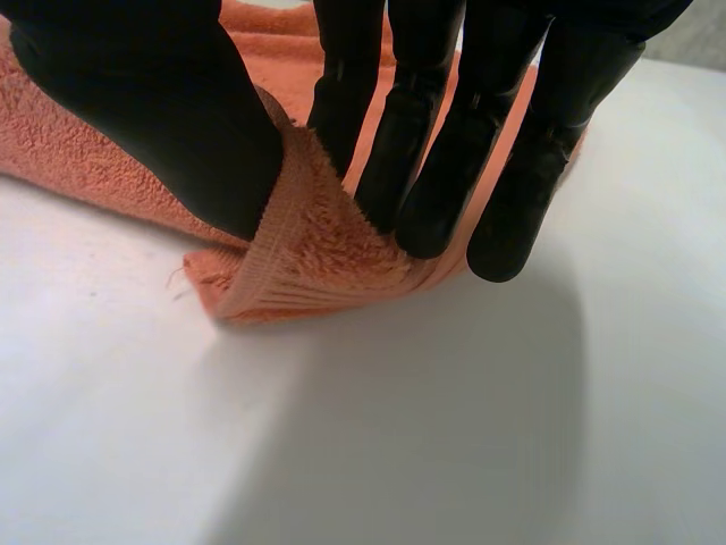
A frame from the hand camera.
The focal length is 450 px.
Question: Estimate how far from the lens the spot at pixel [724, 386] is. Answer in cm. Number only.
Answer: 13.2

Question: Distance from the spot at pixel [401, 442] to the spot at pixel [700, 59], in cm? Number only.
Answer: 67.7

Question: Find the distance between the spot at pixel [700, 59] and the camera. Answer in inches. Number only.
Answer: 21.7

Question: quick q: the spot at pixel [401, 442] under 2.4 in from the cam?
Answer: no

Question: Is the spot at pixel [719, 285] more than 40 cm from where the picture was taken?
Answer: no

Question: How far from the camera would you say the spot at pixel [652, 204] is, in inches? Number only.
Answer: 8.6

